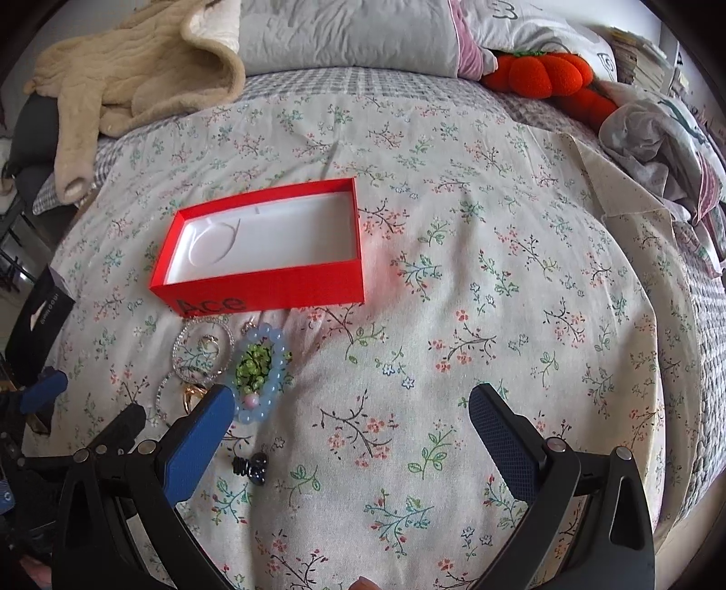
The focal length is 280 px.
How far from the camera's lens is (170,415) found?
188 millimetres

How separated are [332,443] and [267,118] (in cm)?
48.7

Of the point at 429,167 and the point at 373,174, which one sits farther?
the point at 429,167

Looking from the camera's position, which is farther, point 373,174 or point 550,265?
point 373,174

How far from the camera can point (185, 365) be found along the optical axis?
213 millimetres

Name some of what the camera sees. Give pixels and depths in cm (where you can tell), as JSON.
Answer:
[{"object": "orange pumpkin-shaped plush", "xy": [539, 75]}, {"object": "rumpled grey-white pillow", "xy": [344, 36]}, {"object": "pale floral quilt", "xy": [453, 282], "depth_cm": 23.4}, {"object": "grey-and-white checked sheet", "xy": [363, 84], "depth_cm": 43.1}, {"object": "cream fleece garment", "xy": [132, 76]}]

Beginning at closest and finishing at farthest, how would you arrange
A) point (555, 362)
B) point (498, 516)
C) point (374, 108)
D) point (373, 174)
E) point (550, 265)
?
point (498, 516) < point (555, 362) < point (550, 265) < point (373, 174) < point (374, 108)

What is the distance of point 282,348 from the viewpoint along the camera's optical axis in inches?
8.62

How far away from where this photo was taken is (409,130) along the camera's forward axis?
1.215 ft

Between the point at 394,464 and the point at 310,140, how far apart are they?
0.433 m

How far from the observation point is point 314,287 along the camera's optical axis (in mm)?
209

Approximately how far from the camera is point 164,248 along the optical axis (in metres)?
0.209

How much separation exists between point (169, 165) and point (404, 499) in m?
0.618

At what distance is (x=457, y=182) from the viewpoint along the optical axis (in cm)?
30.5

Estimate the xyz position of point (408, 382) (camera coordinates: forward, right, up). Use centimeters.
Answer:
(20.0, 4.0, -5.7)

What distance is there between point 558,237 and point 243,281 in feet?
1.111

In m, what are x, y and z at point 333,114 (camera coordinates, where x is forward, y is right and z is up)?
(0.377, -0.035, 0.314)

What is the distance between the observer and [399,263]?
0.812 ft
